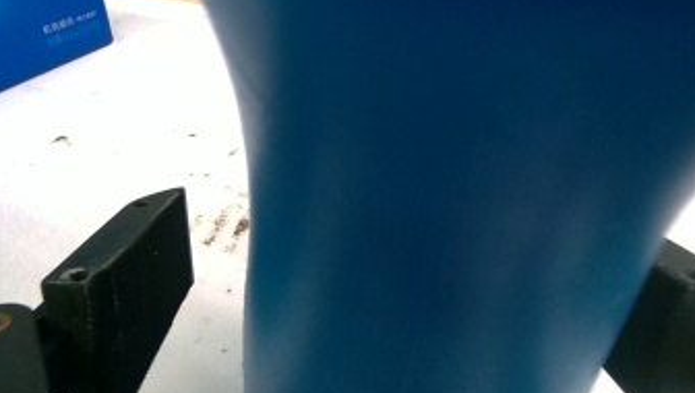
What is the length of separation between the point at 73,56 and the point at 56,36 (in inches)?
0.80

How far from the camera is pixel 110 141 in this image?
0.822 feet

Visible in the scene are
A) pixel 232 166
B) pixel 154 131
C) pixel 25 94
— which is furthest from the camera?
pixel 25 94

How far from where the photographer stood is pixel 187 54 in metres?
0.349

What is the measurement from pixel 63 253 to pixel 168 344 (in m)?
0.071

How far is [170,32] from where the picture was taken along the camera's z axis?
0.388 meters

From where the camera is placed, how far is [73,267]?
2.52 inches

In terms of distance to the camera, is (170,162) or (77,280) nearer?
(77,280)

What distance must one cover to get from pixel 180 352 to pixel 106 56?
28.4 cm

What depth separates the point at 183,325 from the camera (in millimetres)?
161

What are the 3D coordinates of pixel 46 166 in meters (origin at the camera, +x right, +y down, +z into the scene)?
(-0.161, -0.016, 0.229)

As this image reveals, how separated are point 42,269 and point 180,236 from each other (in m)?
0.125

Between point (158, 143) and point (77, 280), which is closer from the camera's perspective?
point (77, 280)

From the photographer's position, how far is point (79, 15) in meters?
0.325

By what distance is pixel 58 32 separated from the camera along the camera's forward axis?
31.4 centimetres

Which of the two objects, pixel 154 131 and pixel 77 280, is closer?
pixel 77 280

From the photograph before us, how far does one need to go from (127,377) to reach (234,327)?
0.311ft

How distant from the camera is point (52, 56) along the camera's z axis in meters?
0.316

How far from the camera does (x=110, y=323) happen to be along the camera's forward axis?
0.214 ft

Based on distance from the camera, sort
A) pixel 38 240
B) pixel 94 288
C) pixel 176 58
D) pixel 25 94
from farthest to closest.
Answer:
pixel 176 58 > pixel 25 94 > pixel 38 240 > pixel 94 288

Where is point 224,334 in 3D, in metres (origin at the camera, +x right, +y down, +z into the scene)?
(-0.044, 0.050, 0.160)

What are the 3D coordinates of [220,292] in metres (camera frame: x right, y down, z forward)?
(-0.050, 0.038, 0.174)

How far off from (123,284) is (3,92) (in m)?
0.312
